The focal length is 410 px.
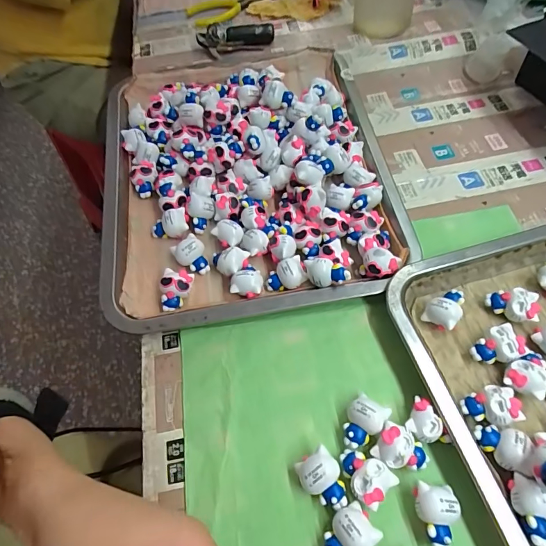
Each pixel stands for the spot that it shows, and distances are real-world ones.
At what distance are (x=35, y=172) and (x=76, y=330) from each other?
805mm

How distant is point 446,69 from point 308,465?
45.5 centimetres

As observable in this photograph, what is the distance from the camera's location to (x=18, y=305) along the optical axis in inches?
50.11

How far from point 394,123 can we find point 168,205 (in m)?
0.260

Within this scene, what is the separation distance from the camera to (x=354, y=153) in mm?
382

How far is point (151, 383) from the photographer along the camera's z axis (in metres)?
0.307

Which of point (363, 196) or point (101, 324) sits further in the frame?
point (101, 324)

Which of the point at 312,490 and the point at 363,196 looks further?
the point at 363,196

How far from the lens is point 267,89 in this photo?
15.40 inches

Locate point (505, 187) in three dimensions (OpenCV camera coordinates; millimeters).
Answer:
(220, -81, 386)

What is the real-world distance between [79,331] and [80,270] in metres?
0.229

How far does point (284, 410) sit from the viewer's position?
29.1cm

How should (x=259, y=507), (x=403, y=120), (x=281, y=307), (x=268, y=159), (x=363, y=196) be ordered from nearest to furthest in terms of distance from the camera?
(x=259, y=507)
(x=281, y=307)
(x=363, y=196)
(x=268, y=159)
(x=403, y=120)

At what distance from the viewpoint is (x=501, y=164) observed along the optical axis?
39.9 cm

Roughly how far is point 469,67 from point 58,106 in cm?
72.6

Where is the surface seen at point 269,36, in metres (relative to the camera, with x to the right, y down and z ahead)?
(-0.004, -0.288, 0.497)

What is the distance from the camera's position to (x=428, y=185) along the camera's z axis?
39.3cm

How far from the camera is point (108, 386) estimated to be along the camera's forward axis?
1.125 metres

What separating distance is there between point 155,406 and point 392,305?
18.8 centimetres

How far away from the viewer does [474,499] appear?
9.62 inches

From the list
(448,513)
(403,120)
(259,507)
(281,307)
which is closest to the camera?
(448,513)

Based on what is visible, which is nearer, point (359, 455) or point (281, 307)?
point (359, 455)

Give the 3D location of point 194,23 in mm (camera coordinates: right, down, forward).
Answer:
(-104, -330, 538)
